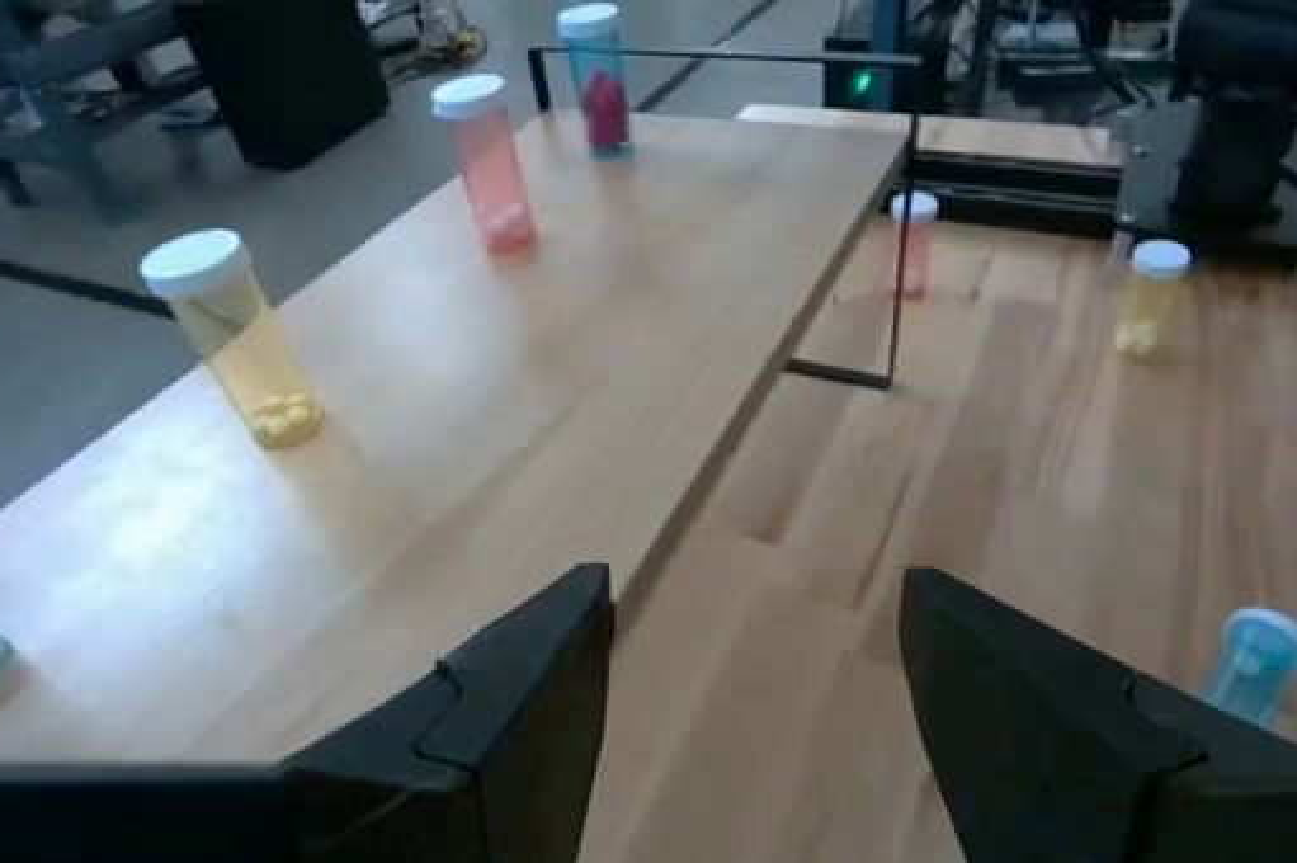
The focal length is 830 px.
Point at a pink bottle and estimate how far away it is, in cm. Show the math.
Pixel: (468, 100)
Endpoints: (465, 76), (501, 253)
Size in the image = sqrt((501 - 465)^2 + (253 - 76)^2) = 181 px
Real size: about 6.6 cm
Depth = focal length * real size / size in the image = 830 * 6.6 / 181 = 30.3 cm
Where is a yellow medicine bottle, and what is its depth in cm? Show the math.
Pixel: (196, 267)
Endpoints: (180, 240), (300, 440)
Size in the image = sqrt((300 - 180)^2 + (440 - 240)^2) = 233 px
Real size: about 6.5 cm
Depth = focal length * real size / size in the image = 830 * 6.5 / 233 = 23.2 cm
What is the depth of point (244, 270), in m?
0.227
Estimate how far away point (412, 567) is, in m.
0.214
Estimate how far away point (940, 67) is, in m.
2.116
